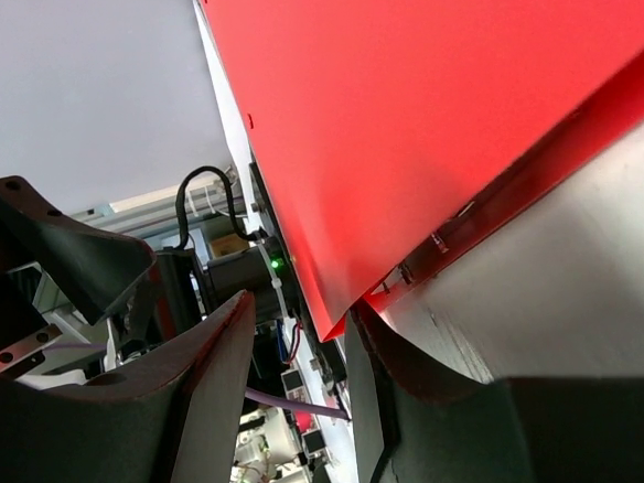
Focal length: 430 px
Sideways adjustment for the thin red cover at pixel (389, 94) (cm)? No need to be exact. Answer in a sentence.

The lateral shift required before the jaws line up with the thin red cover at pixel (389, 94) is 2 centimetres to the right.

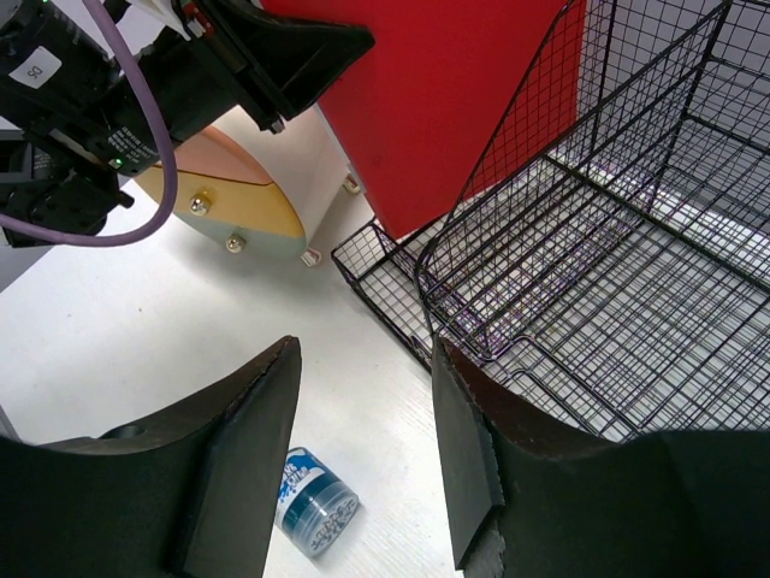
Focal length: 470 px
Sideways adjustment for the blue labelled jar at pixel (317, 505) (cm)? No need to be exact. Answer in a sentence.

The lateral shift required before the jaws line up with the blue labelled jar at pixel (317, 505) is 5 centimetres to the left.

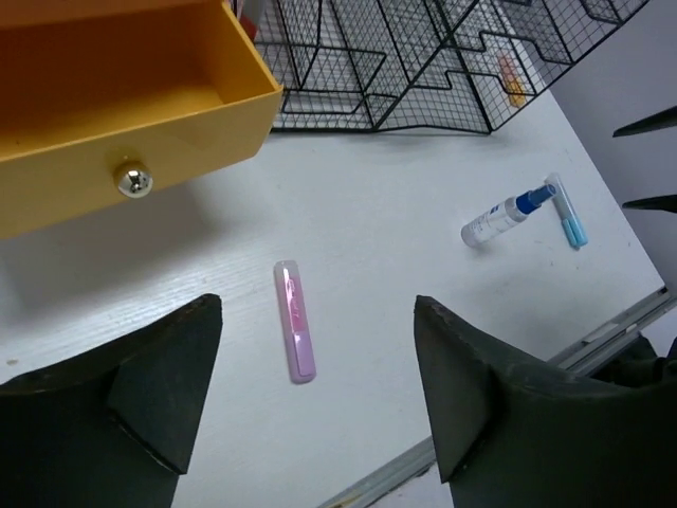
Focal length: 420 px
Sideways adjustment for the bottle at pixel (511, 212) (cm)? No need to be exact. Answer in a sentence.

The lateral shift required before the jaws line up with the bottle at pixel (511, 212) is 21 centimetres to the right.

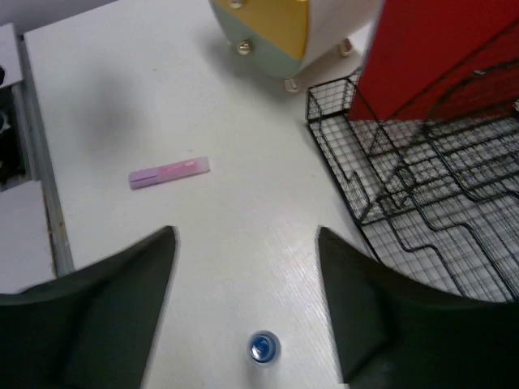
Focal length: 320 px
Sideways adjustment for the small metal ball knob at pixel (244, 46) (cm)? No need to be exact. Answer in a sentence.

The lateral shift required before the jaws line up with the small metal ball knob at pixel (244, 46) is 2 centimetres to the left.

